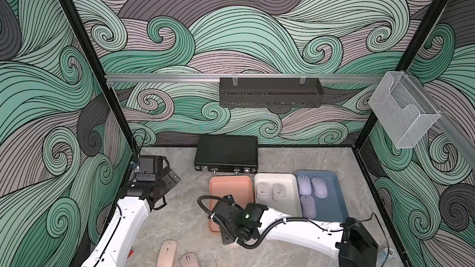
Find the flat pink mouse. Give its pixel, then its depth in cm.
(166, 258), 85.1 cm
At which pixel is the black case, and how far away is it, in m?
(241, 152), 1.151 m
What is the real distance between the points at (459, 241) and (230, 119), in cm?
95.1
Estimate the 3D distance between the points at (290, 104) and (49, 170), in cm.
84.8
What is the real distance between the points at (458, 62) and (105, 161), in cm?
132.3
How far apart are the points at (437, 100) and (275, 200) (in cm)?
66.0
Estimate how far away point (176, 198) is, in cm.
103.6
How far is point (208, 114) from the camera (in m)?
1.145
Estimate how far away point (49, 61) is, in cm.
71.6
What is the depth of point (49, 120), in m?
0.715
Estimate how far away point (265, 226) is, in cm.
53.7
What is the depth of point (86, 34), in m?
0.851
